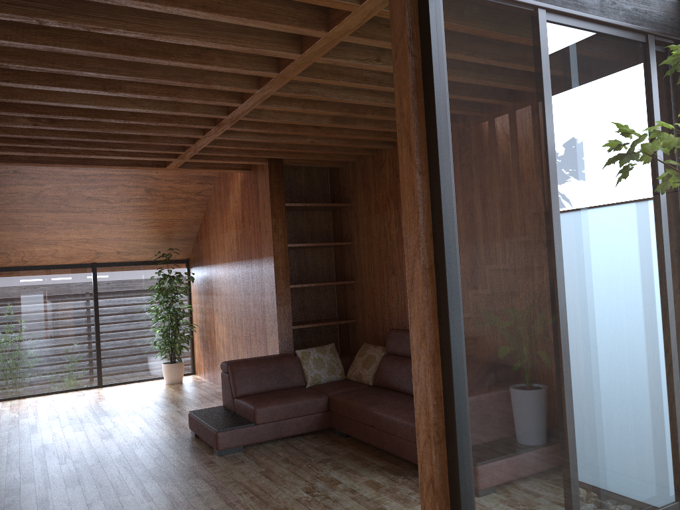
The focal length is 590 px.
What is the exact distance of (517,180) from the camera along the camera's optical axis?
1.75 metres

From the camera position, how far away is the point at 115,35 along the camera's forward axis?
2.66 m

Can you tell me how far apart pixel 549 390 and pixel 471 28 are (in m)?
1.15

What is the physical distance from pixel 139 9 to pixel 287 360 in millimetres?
3208

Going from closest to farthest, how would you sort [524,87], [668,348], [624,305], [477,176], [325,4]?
[668,348] < [624,305] < [524,87] < [477,176] < [325,4]

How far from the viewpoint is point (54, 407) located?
6.28 m

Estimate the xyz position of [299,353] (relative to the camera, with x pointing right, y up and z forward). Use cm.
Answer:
(-44, -83, 510)

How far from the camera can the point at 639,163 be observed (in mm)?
1409

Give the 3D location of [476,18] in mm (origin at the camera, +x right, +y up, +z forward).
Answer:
(403, 762, 1873)

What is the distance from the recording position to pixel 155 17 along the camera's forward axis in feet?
8.12

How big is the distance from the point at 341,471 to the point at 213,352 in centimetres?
379

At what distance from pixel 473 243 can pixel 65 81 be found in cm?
236

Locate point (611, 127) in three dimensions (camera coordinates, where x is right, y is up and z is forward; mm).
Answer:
(655, 326, 1470)

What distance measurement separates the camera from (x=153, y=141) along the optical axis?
4.36 metres

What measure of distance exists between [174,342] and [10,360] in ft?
6.10

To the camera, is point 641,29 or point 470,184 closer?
point 641,29

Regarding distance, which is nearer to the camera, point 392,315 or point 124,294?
point 392,315

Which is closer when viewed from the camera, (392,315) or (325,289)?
(392,315)

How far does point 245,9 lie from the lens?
7.79ft

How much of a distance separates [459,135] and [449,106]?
12cm

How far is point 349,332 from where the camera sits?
5.90 m

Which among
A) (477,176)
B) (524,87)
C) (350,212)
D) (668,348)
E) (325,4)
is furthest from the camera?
(350,212)

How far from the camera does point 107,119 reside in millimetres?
3677
